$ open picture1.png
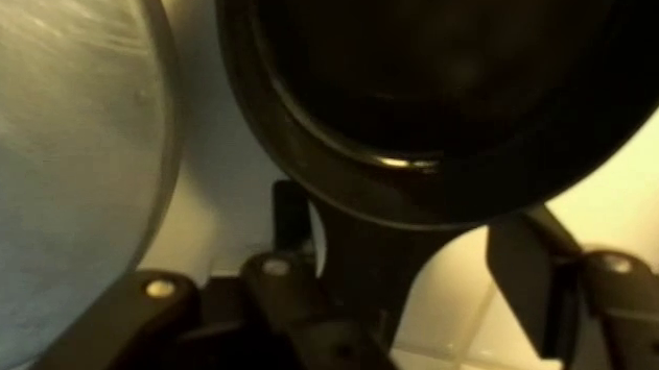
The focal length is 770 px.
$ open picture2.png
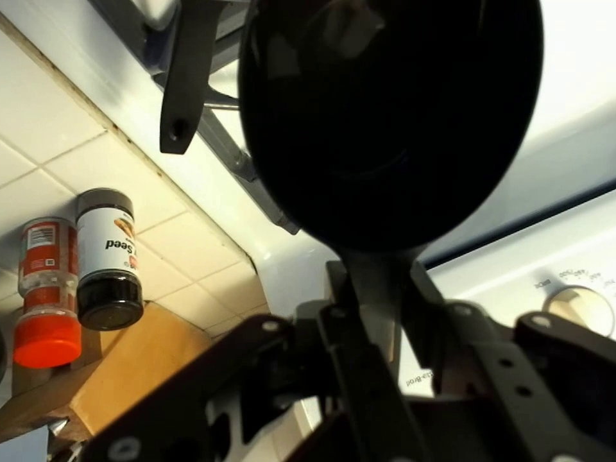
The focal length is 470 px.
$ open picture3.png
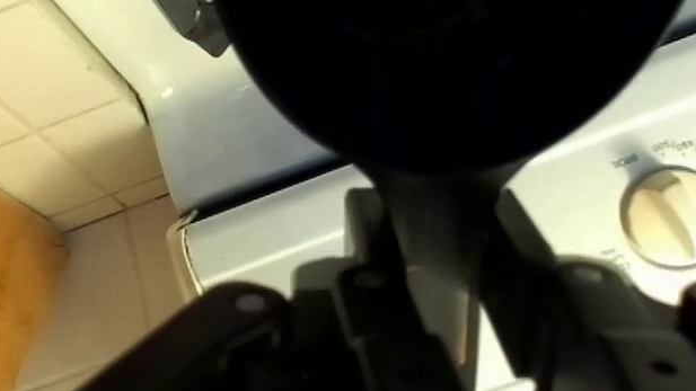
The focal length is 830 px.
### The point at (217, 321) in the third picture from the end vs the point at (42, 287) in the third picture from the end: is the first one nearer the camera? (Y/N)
Y

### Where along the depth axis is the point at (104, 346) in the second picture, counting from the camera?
0.40 metres

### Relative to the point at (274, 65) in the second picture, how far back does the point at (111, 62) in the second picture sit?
0.16 metres

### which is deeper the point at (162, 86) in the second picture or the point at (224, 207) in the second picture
the point at (224, 207) in the second picture

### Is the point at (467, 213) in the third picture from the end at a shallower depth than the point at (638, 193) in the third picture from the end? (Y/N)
Y

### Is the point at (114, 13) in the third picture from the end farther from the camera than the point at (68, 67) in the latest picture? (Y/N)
N

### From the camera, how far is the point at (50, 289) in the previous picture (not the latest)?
0.35 metres

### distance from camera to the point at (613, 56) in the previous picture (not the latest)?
0.45 metres

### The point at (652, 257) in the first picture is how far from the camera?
0.22 metres

